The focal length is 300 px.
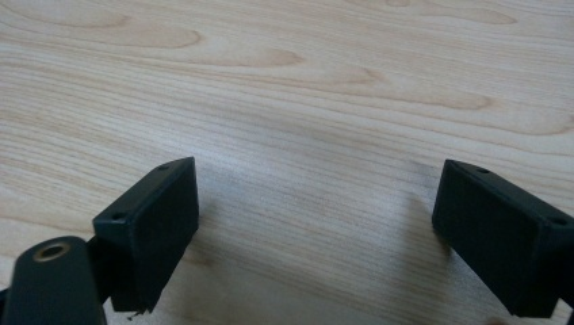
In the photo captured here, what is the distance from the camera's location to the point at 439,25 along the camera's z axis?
0.146m

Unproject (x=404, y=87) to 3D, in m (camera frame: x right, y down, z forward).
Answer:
(0.051, -0.032, 0.127)

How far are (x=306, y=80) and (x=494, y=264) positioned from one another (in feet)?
0.308

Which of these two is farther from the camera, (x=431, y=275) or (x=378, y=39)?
(x=378, y=39)

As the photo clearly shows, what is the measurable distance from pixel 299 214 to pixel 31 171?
0.101m

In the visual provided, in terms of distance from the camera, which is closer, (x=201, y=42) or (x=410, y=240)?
(x=410, y=240)

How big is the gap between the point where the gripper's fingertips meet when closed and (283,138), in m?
0.019

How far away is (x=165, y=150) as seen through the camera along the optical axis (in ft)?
0.369

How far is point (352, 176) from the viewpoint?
0.351 feet

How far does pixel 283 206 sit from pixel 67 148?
0.087m

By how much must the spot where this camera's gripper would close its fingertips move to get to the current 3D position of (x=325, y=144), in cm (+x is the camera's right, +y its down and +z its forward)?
(0.6, -1.3, 0.1)

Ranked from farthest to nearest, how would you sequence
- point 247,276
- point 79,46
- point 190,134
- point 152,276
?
point 79,46 > point 190,134 > point 247,276 > point 152,276

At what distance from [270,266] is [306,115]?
0.060 m

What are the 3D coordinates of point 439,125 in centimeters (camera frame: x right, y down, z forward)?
(6.1, -1.5, 11.7)

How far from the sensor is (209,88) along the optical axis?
12.7cm

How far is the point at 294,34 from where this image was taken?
0.143 metres

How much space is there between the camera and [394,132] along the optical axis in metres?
0.116

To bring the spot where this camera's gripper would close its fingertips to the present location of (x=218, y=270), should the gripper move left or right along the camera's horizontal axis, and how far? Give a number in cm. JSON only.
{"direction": "left", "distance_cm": 3.0}

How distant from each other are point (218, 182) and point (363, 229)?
0.053 metres

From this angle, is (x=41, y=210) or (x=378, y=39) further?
(x=378, y=39)

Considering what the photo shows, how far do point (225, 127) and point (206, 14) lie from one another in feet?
0.237

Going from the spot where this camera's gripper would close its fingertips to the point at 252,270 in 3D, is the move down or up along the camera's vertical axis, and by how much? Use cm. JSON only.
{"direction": "down", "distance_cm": 2.7}

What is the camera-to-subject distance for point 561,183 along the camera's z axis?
105 mm

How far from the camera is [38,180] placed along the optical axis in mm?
107

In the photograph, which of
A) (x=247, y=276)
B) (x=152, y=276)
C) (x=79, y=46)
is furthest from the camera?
(x=79, y=46)

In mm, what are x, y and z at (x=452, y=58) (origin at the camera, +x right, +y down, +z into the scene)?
(76, -47, 134)

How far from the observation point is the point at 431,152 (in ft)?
0.366
